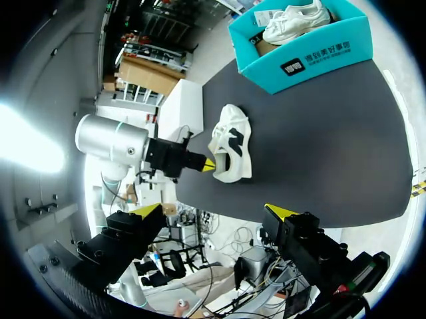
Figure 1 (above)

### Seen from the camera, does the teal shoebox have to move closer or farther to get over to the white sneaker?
Farther

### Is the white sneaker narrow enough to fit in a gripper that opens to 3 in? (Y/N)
N

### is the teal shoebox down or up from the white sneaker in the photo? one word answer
Up

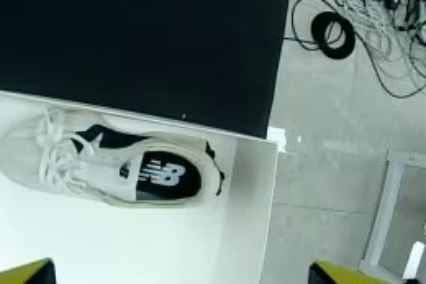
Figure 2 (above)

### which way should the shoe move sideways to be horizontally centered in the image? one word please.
Right

